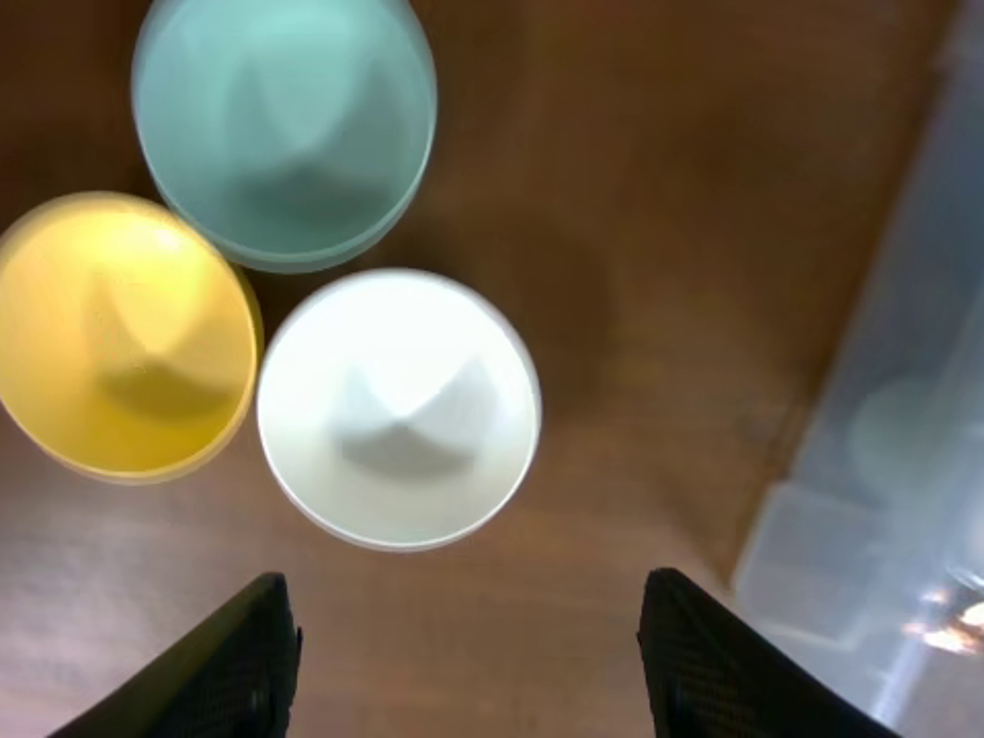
Moving straight along its axis, the tool tip reaches the level of the mint green cup after 25.2 cm.
Laterally, the mint green cup lies away from the gripper tips by 8.7 cm to the left.
